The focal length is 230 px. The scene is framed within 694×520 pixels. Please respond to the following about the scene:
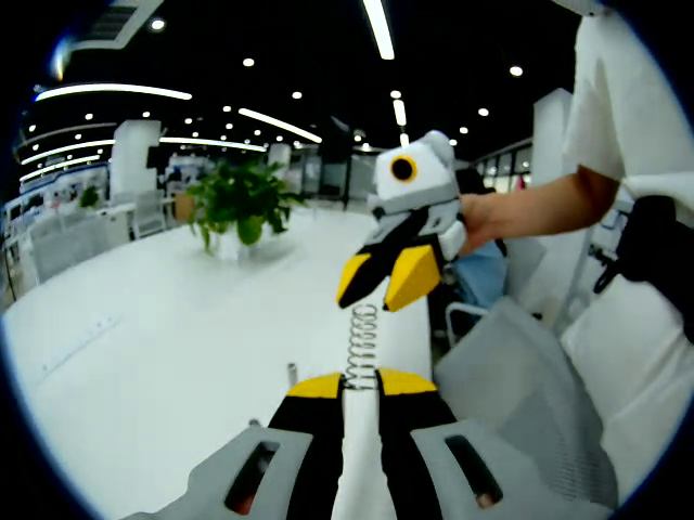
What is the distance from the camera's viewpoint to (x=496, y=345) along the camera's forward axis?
241mm

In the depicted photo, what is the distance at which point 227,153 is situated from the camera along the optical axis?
4.98 meters

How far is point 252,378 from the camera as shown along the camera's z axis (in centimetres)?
26.6

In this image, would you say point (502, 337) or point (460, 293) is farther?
point (460, 293)

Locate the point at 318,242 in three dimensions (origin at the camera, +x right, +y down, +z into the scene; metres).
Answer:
(-0.146, -0.092, 0.911)

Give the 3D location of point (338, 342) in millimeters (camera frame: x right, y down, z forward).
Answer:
(-27, 130, 369)

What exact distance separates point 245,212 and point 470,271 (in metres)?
0.88

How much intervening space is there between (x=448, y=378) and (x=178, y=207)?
4.58m

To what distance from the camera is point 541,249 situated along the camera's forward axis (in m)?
0.80

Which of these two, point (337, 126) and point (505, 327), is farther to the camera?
point (337, 126)

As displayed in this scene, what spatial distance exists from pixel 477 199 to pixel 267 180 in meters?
0.55

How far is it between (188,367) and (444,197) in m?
0.39

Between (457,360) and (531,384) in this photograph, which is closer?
(531,384)

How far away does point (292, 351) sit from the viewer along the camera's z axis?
0.33m

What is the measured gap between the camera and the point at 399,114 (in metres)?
4.08

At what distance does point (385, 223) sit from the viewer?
227 mm

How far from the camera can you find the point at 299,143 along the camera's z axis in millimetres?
5815
